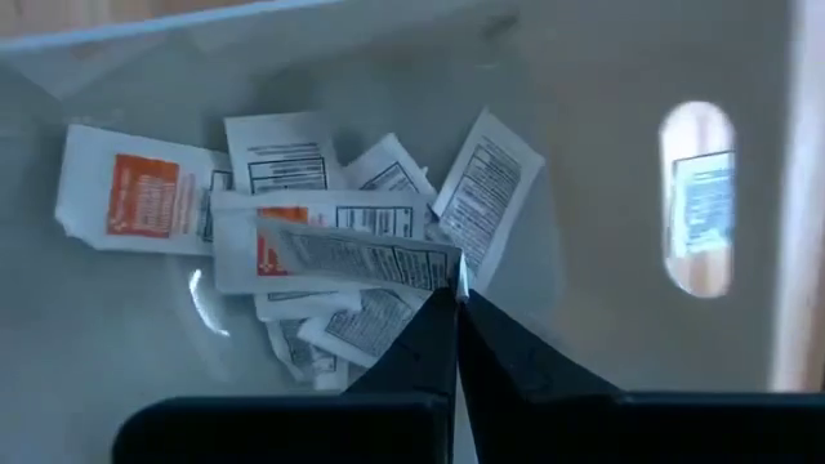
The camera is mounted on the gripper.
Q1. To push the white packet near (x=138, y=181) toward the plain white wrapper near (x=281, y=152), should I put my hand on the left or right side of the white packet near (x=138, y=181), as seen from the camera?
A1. left

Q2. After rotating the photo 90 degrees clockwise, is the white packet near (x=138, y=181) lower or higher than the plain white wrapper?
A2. higher

